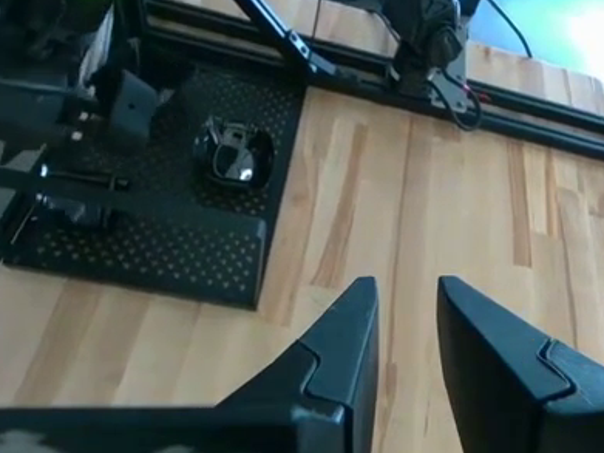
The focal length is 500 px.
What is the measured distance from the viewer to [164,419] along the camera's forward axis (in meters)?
0.037

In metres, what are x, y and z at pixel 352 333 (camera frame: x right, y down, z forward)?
(0.008, 0.017, 0.079)

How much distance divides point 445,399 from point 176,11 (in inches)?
22.75

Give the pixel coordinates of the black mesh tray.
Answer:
(142, 229)

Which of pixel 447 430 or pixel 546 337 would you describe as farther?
pixel 447 430

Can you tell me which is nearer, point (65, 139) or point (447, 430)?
point (65, 139)

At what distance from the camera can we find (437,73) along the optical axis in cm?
63.8

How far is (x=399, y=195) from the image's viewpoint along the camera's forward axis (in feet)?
1.959

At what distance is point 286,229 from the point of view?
55.6 centimetres

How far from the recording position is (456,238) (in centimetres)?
57.5

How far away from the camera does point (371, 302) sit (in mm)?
93

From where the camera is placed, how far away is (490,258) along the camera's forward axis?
0.566 m

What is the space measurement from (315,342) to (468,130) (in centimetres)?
64.9

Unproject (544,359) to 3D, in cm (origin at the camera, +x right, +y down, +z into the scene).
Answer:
(3.4, 1.9, 6.7)

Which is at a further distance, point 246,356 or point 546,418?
point 246,356

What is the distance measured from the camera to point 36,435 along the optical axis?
0.037 metres

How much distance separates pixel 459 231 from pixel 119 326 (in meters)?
0.374

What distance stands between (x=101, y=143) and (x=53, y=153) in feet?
0.551
